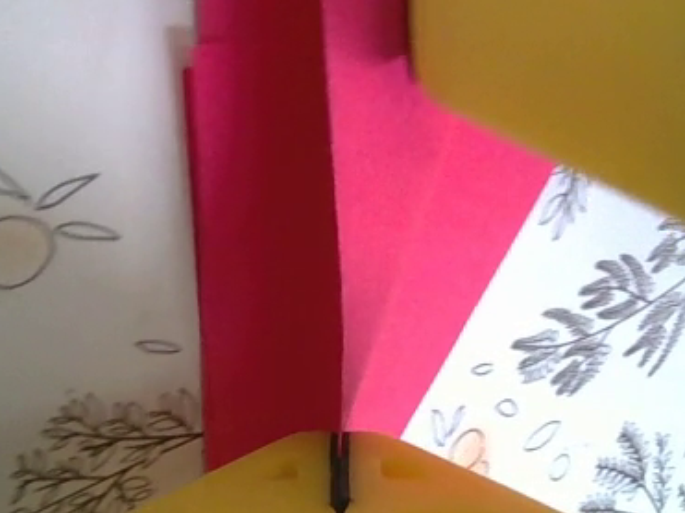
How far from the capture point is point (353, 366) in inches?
4.06

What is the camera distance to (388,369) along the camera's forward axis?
0.114m

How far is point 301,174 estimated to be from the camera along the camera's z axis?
92 mm

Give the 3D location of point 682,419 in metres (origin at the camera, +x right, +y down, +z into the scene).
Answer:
(0.086, 0.041, 0.187)

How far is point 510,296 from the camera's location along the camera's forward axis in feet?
0.434

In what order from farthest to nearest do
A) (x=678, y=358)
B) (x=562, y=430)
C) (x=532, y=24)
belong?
1. (x=678, y=358)
2. (x=562, y=430)
3. (x=532, y=24)

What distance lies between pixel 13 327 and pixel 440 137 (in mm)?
63

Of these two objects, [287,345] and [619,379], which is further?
[619,379]

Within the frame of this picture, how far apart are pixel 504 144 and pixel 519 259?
0.023m

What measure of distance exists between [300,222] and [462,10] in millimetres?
35

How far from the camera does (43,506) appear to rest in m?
0.083

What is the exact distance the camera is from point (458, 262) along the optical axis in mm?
120

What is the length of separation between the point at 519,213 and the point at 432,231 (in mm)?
23

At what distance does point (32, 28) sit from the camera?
7.2cm

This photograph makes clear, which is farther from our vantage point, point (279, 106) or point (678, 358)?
point (678, 358)

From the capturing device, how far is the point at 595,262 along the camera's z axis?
0.149m

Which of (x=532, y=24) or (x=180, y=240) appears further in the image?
(x=180, y=240)

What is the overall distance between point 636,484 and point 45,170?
157 mm

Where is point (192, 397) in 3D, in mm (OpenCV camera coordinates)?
(-19, 18, 93)

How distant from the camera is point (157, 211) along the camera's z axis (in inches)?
3.36

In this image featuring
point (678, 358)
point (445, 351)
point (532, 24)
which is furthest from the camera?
point (678, 358)

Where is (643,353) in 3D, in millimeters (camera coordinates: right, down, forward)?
(69, 22, 169)

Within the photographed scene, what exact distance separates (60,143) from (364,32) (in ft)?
0.131
